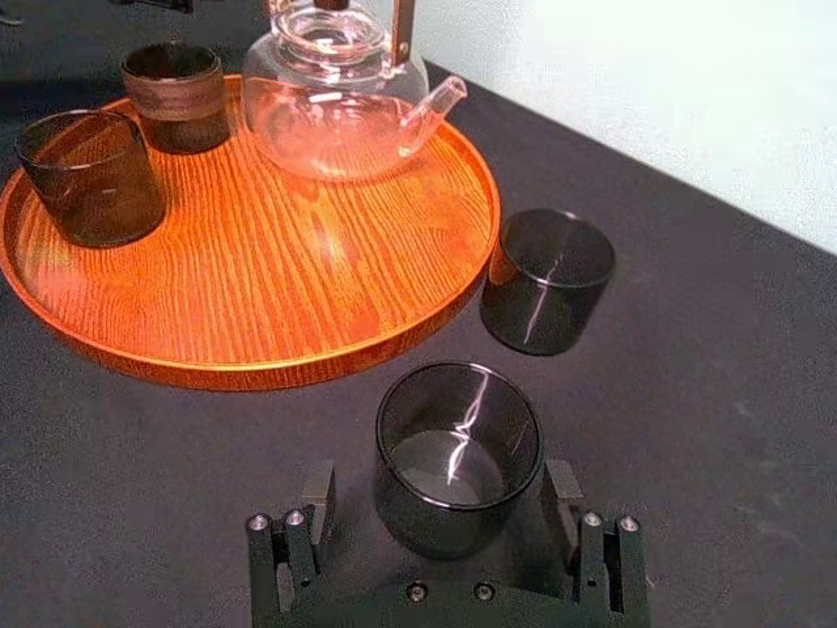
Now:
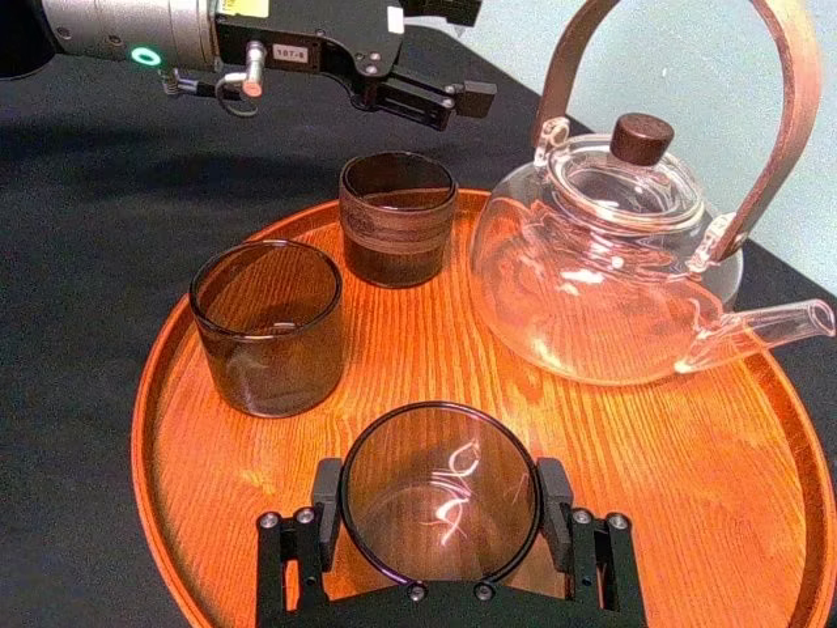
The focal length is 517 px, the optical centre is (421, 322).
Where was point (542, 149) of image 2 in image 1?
[273, 18]
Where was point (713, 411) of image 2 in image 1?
[436, 182]
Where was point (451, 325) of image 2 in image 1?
[245, 168]
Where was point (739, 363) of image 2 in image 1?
[455, 153]
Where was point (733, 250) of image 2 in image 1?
[403, 56]
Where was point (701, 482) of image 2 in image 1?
[429, 220]
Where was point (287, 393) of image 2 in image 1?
[122, 221]
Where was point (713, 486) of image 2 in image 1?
[436, 220]
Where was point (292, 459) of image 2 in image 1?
[140, 265]
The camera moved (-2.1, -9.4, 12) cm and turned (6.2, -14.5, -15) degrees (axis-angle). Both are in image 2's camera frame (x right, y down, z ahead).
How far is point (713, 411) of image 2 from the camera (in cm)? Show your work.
In image 1: (436, 182)
Lens distortion: small
Without the rotation = (436, 182) rotated by (-6.2, 14.5, 15) degrees = (598, 261)
Parallax in y = 261 - 411 = -150 px
Pixels from centre = 261 - 322 = -61 px
Depth = (focal length * move down - pixels from centre * move ahead) / parallax = (517 * (-9.4) - (-61) * 12) / (-150) = (-4859.8 - (-732)) / (-150) = -4127.8 / (-150) = 27.5 cm
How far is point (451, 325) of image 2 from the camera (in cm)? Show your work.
In image 1: (245, 168)
Lens distortion: small
Without the rotation = (245, 168) rotated by (-6.2, 14.5, 15) degrees = (419, 211)
Parallax in y = 211 - 325 = -114 px
Pixels from centre = 211 - 322 = -111 px
Depth = (focal length * move down - pixels from centre * move ahead) / parallax = (517 * (-9.4) - (-111) * 12) / (-114) = (-4859.8 - (-1332)) / (-114) = -3527.8 / (-114) = 30.9 cm
